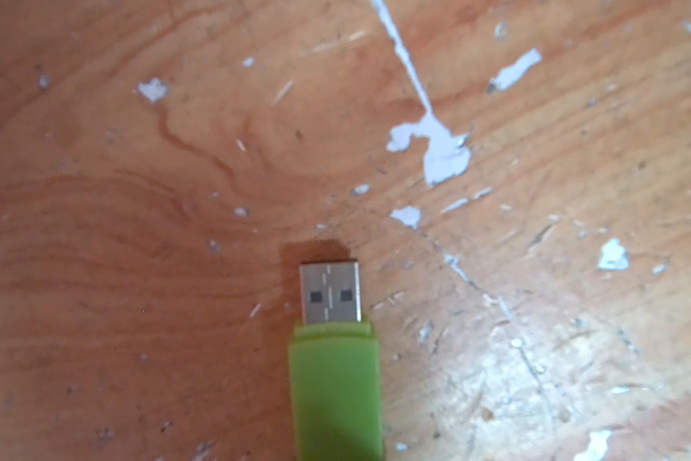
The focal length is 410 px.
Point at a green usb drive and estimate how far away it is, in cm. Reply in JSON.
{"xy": [337, 405], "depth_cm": 8.7}
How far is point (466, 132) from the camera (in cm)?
8.1
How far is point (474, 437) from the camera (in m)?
0.095
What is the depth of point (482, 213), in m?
0.085
